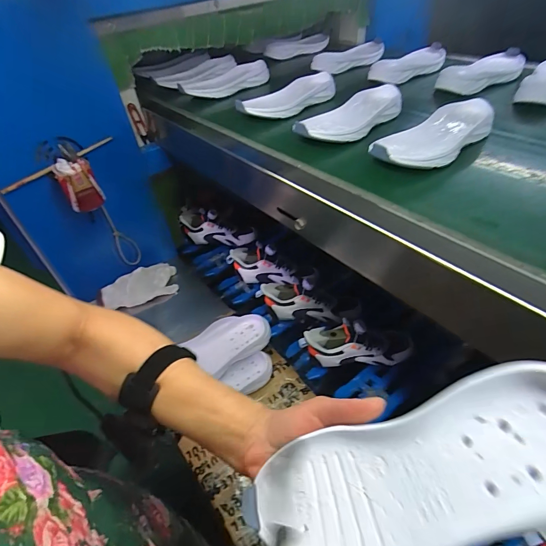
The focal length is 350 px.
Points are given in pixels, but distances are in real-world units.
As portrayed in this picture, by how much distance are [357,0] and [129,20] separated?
0.62m

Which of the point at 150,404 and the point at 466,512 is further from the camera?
the point at 150,404

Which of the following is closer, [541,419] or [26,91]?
[541,419]

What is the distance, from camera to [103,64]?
0.69m

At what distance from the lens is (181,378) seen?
320 mm

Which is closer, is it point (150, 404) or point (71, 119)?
point (150, 404)

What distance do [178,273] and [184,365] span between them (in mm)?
635

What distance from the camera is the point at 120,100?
28.61 inches

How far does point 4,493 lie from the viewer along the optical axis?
165mm

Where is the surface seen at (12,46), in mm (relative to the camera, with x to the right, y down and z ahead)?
(-528, -458, 702)

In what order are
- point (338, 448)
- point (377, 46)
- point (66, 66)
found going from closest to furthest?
point (338, 448) → point (66, 66) → point (377, 46)

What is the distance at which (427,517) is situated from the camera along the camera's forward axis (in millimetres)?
202

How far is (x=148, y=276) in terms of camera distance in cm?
86.2

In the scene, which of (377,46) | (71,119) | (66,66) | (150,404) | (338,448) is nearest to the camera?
(338,448)

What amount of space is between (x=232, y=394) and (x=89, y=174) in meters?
0.56

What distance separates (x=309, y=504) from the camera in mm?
243

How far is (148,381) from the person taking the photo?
1.047 feet

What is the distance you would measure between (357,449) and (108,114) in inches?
31.99

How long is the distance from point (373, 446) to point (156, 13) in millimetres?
873

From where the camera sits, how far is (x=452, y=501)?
7.83 inches

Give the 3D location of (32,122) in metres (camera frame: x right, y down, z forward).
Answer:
(-0.551, -0.344, 0.794)

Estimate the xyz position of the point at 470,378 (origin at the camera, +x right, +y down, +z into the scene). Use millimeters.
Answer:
(118, 63, 207)

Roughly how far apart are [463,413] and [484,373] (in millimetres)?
31
